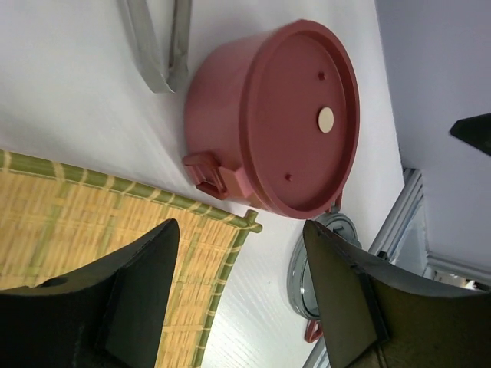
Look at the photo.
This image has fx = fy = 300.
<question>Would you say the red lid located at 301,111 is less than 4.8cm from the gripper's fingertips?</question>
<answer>no</answer>
